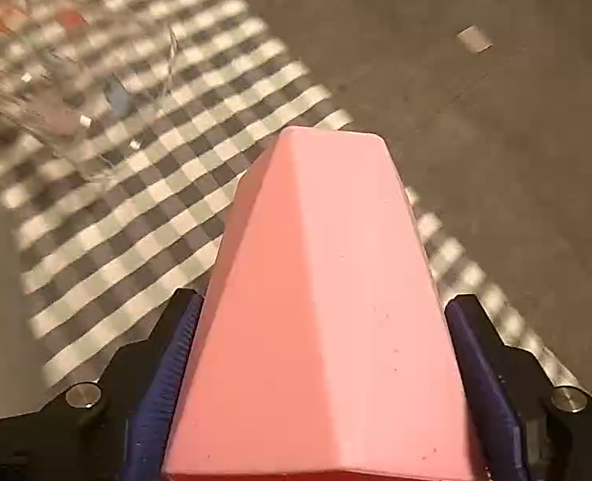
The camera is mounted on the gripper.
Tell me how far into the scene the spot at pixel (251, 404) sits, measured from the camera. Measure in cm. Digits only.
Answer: 8.1
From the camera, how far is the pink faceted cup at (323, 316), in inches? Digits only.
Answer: 3.5
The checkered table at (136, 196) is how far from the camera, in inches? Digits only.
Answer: 8.6
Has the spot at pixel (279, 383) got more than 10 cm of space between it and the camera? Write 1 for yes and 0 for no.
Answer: 0
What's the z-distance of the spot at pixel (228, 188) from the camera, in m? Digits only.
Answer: 0.234
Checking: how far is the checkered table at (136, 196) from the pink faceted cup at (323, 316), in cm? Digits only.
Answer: 15.5
